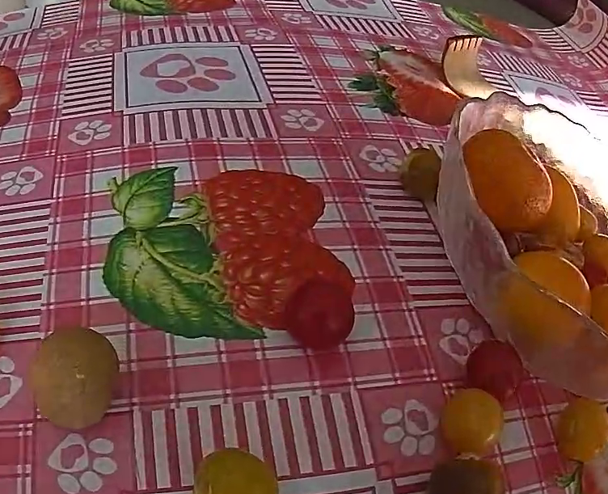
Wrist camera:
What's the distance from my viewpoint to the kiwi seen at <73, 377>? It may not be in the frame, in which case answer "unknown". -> About 112 millimeters.
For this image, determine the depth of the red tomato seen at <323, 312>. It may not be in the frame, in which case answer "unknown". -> I'd say 145 millimeters.
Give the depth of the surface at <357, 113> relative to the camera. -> Around 246 millimeters.
